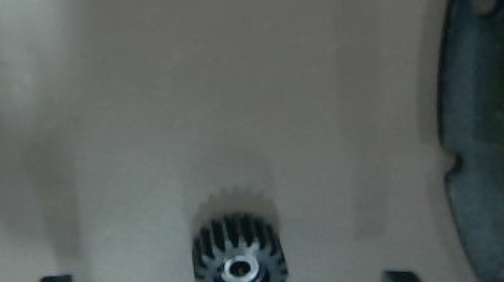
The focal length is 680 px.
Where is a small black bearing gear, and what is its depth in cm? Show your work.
Position in the image: (238, 258)
Opposite edges: (195, 268), (283, 257)
Size in the image = √((283 - 195)² + (268 - 257)²) = 89 px
Actual size ≈ 2.0 cm
Distance = focal length · actual size / size in the image = 680 · 2.0 / 89 = 15.3 cm
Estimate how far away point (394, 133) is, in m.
0.156
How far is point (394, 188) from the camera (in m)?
0.161
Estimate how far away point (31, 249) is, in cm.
16.2
